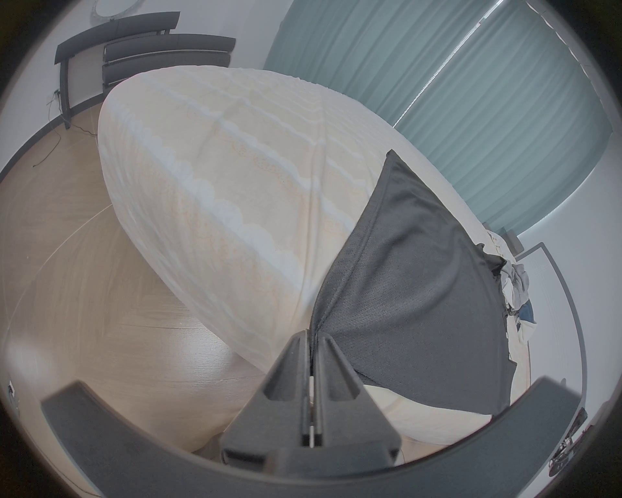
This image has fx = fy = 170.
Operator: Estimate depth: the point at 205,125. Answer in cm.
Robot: It's roughly 12.7 centimeters from the lens.
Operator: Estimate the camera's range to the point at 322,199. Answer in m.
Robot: Somewhere near 0.147 meters.
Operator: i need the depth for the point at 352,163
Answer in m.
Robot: Roughly 0.217 meters from the viewpoint.
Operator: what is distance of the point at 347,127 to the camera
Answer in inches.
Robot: The camera is 12.6 inches from the point at 347,127.
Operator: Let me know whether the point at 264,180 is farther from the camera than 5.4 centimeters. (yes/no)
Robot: Yes.
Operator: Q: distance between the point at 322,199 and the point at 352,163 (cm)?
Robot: Best guess: 11.4 centimeters.
